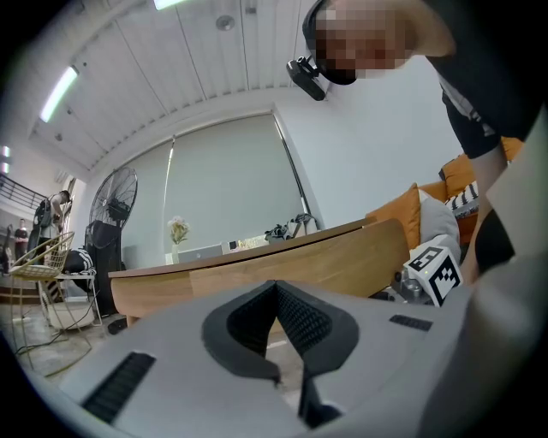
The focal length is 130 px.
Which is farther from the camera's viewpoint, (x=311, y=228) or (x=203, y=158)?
(x=203, y=158)

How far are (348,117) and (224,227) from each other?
2323 mm

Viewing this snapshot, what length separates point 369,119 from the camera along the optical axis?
3.886ft

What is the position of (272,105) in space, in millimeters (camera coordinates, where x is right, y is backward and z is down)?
(-26, -1644, -1802)

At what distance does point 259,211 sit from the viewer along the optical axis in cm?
140.9

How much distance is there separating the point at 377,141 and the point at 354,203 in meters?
0.91

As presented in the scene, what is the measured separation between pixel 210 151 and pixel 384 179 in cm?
231.6

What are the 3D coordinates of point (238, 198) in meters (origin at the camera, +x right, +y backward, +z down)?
(-0.410, -1.437, -0.252)

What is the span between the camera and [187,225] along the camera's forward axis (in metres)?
0.72

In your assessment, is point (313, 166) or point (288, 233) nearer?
point (288, 233)

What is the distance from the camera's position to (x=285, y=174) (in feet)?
4.98

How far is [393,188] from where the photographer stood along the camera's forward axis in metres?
1.20

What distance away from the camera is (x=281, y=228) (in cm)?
113.0

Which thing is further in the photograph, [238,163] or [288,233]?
[238,163]

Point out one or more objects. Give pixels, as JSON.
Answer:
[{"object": "table", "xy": [325, 261]}]

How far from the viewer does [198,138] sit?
1.64m

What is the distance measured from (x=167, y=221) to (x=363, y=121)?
2.86 meters

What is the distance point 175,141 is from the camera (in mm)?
1636
